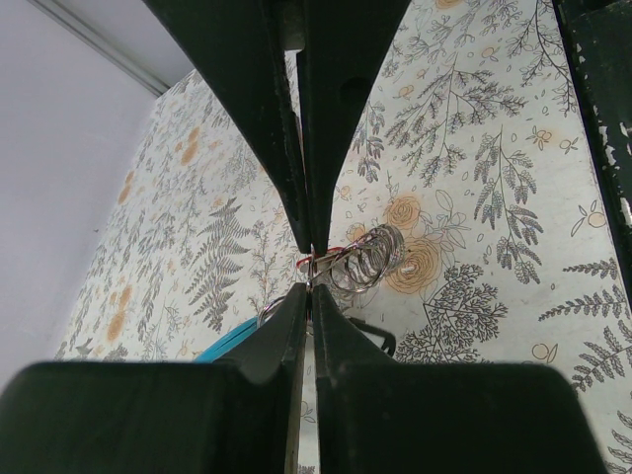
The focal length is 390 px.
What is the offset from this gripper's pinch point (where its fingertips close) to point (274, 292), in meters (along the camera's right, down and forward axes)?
(-0.034, 0.024, 0.176)

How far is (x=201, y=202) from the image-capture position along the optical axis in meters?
0.478

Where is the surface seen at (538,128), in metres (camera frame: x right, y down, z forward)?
(0.135, -0.069, 0.233)

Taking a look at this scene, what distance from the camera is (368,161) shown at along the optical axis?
31.7 centimetres

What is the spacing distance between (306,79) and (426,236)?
0.180m

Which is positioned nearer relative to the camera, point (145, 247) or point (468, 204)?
point (468, 204)

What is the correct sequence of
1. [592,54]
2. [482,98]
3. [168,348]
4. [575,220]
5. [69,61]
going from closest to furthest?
[575,220], [592,54], [482,98], [168,348], [69,61]

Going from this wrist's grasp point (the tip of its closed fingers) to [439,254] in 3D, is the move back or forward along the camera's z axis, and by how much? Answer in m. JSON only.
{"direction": "forward", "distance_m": 0.092}

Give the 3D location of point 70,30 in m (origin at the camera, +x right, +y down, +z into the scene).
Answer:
(-0.478, -0.409, 0.732)

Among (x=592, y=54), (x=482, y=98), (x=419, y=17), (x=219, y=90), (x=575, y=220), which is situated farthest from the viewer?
(x=419, y=17)

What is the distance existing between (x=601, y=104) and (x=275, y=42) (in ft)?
0.710

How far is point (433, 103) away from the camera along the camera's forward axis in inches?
11.75

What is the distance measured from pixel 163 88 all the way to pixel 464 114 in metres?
0.777

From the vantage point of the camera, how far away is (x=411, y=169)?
28.5cm

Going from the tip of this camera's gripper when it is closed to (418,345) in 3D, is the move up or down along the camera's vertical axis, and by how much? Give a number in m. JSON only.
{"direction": "down", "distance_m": 0.042}

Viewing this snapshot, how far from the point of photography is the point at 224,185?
0.461m

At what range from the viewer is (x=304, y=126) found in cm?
10.7

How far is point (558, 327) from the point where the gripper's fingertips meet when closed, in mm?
127

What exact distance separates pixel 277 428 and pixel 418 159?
0.258 meters

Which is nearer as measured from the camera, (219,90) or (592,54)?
(219,90)

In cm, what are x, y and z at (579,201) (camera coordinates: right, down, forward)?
(13.8, -2.1, 20.1)

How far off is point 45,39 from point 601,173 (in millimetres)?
884

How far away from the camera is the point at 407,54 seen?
34.3 centimetres

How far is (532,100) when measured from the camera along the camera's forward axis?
0.244m

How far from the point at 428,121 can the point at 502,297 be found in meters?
0.151

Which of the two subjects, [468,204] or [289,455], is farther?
[468,204]

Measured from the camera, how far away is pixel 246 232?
0.389m
